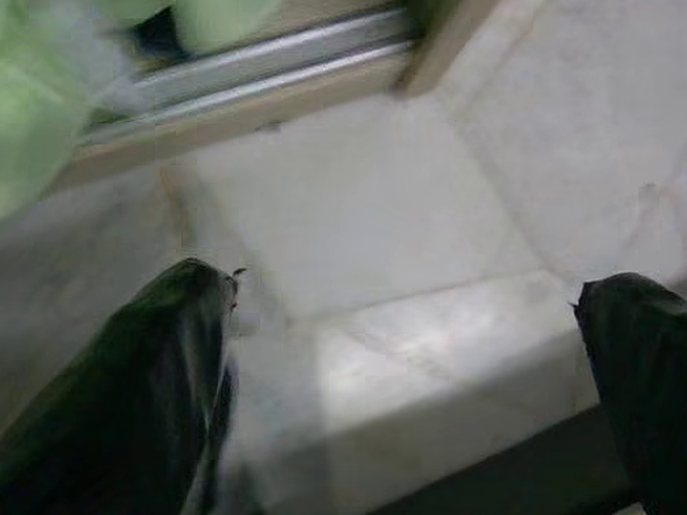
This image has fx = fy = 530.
distance the spot at <160, 346> and the spot at <456, 225>
Use millimetres. Digits only.
Answer:
606
distance the spot at <244, 411> and the spot at <55, 322>
Use millimetres. Digits only.
Answer:
226
distance the spot at <292, 470> and the spot at <321, 415>
Use millimetres. Digits only.
Answer:
71
Looking at this photo, what's the depth of the spot at <292, 470>, in millimetres? Digits only.
Answer:
620
Could you estimate how far the spot at <368, 428> is from the camera, in millimetres? Digits only.
Answer:
637
How far away from the viewer does the spot at <321, 415> sit, in millimetres? Digits only.
Answer:
626
Need to know if the spot at <160, 346> is further from the camera than the spot at <55, 322>.
Answer:
no
What's the z-distance of the spot at <456, 225> from the camera, in millimetres? Digits only.
Answer:
652
